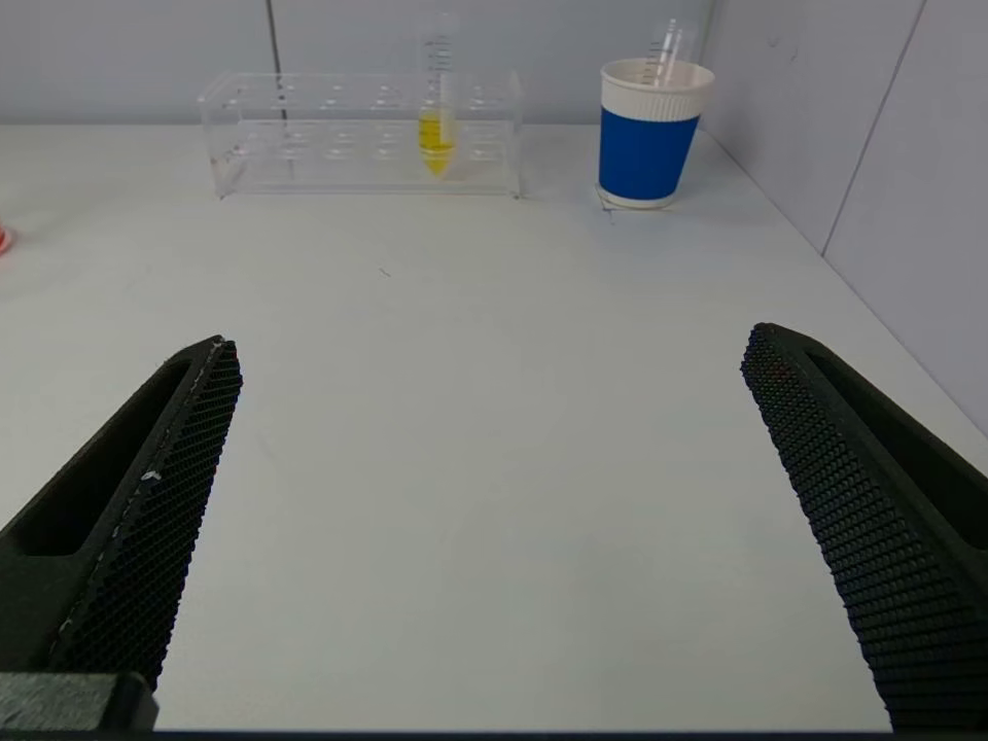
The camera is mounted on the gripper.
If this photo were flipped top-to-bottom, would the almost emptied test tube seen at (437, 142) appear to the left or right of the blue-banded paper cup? Left
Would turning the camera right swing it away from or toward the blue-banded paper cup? Toward
